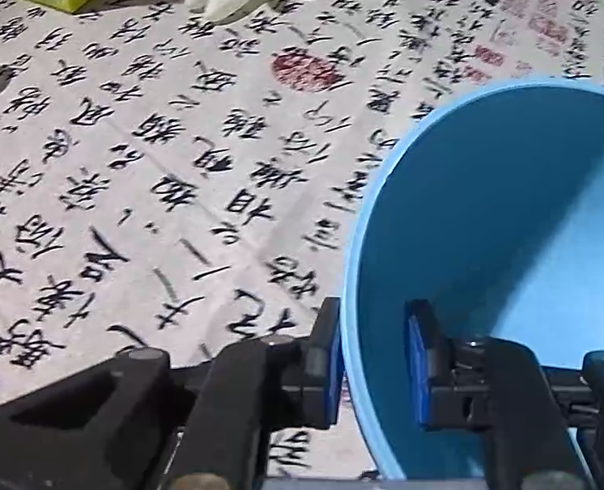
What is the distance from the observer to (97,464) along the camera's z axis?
0.07m

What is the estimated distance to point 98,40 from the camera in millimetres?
353

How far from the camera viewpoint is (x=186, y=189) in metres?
0.29

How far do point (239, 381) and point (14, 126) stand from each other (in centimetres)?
26.8

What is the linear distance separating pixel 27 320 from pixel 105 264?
0.04m

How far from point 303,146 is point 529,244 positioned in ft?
0.50

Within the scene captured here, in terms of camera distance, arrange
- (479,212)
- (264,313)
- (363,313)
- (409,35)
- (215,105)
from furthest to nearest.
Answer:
(409,35)
(215,105)
(264,313)
(479,212)
(363,313)

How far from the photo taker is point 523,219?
0.660ft

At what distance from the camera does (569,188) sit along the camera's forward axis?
0.645ft

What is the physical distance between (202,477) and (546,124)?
159 millimetres

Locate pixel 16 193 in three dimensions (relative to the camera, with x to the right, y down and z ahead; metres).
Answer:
(-0.141, -0.021, 0.274)

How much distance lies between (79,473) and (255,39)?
0.35 metres

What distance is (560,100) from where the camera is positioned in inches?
6.83

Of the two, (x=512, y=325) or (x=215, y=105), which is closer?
(x=512, y=325)

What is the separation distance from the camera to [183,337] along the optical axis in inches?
9.67

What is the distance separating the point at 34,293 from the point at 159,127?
0.12m

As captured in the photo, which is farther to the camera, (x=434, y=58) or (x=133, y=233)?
(x=434, y=58)

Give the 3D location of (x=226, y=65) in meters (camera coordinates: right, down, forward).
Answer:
(-0.048, -0.109, 0.358)

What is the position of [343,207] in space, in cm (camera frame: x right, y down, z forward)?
(2.1, -1.9, 30.4)

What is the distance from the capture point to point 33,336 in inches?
9.13

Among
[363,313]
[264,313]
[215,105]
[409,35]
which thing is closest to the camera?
[363,313]

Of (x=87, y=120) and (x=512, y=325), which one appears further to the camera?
(x=87, y=120)

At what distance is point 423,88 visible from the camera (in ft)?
1.22
